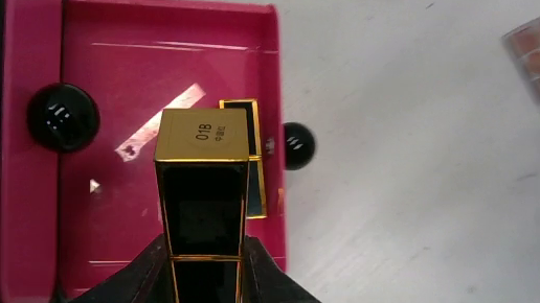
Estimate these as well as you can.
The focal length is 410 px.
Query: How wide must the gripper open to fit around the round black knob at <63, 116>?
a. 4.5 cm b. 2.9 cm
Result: b
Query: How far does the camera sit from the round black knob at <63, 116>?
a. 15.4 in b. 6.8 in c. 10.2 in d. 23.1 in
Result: b
